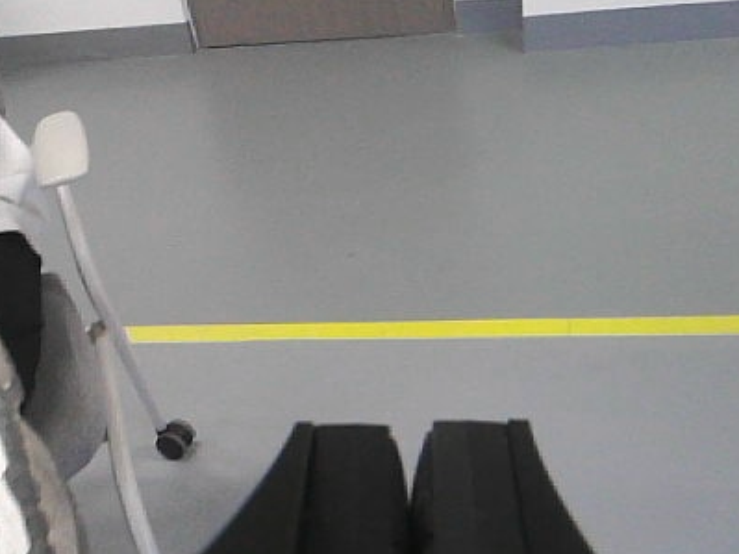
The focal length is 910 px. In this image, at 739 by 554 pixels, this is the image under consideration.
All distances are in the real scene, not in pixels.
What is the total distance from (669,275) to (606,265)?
123 mm

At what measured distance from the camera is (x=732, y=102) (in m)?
2.344

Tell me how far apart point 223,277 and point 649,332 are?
2.962 feet

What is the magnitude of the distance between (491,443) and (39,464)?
627 millimetres

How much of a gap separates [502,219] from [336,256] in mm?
377

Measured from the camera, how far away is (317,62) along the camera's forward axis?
3090mm

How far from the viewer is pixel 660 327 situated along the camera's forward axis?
1.606 m

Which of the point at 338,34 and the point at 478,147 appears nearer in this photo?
the point at 478,147

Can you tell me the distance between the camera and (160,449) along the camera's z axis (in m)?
1.514

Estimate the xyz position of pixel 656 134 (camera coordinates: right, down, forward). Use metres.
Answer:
(0.718, -0.357, 2.257)

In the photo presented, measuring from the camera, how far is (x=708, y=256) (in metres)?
1.767

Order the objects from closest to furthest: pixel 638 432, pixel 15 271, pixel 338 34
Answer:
pixel 15 271, pixel 638 432, pixel 338 34

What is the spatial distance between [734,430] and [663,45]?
1.735m

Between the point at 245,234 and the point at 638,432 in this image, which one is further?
the point at 245,234

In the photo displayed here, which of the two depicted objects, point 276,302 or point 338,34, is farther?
point 338,34

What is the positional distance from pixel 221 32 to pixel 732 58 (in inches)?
69.29

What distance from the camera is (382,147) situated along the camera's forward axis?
243.3 centimetres

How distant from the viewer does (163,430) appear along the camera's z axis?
1.502m

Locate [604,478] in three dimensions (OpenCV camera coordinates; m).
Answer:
(0.340, 0.292, 1.323)

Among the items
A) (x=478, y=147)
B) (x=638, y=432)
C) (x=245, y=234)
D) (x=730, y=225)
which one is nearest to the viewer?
(x=638, y=432)

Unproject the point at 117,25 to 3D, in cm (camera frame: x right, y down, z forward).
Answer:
(-91.3, -91.9, 337.4)

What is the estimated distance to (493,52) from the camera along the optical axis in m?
2.937

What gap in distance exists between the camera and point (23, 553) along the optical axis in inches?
24.20
